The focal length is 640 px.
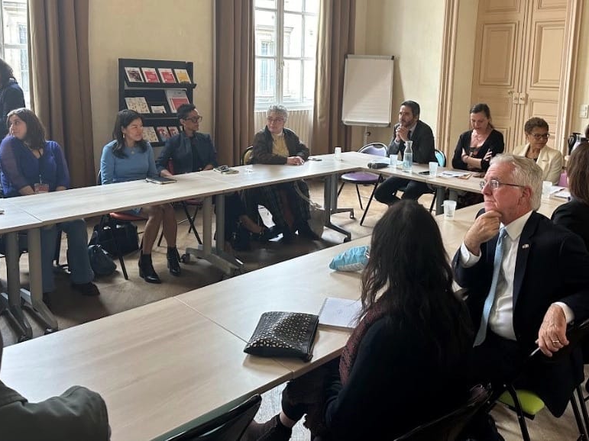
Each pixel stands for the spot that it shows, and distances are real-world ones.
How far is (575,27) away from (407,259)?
5389 mm

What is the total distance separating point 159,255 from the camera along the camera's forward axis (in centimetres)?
499

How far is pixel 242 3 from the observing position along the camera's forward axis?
6.68m

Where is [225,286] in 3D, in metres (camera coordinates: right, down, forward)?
(-0.27, 0.26, 2.47)

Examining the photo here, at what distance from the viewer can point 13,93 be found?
4.95 meters

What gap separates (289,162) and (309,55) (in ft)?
10.1

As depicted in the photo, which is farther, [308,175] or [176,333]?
[308,175]

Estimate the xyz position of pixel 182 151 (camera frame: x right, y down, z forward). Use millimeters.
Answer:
(-927, -575, 5318)

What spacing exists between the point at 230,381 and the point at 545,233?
118 cm

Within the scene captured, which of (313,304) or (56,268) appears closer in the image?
(313,304)

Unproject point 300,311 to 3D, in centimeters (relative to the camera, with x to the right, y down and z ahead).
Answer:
(2, 33, 227)

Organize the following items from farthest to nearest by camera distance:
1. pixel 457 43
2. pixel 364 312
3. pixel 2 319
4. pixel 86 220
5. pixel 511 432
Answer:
pixel 457 43
pixel 86 220
pixel 2 319
pixel 511 432
pixel 364 312

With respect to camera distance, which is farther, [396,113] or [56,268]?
[396,113]

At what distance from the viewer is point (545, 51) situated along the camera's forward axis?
6.71 meters

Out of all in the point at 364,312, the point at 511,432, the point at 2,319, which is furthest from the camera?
the point at 2,319

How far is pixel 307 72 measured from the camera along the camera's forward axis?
26.2ft

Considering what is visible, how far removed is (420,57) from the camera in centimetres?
767

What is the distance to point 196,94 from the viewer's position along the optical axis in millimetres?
6704

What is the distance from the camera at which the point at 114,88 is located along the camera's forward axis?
6.10 metres

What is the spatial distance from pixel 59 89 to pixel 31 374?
432 centimetres

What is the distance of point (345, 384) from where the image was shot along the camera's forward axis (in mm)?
1661

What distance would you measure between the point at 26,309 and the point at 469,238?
8.98ft

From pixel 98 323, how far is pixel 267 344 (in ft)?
1.94
